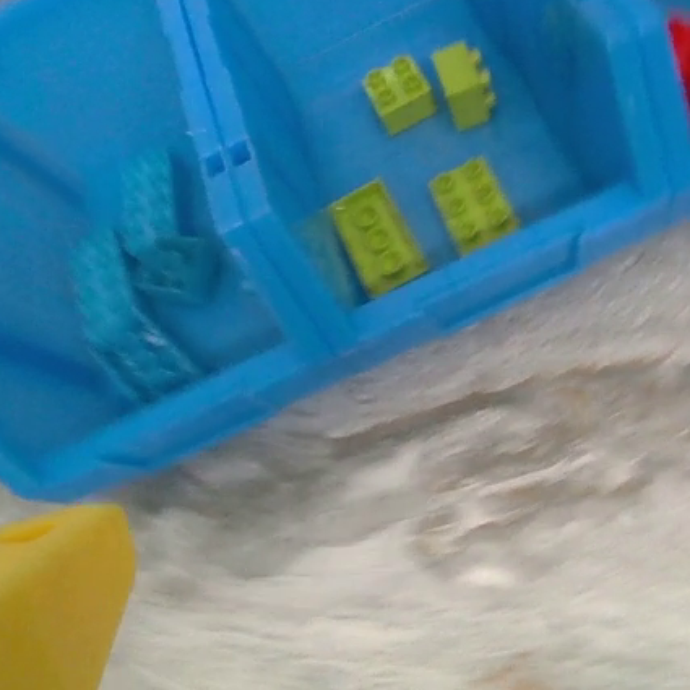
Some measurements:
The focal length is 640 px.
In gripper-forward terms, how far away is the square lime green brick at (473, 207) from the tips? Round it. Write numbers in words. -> twenty-four centimetres
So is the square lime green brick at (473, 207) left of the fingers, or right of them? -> right
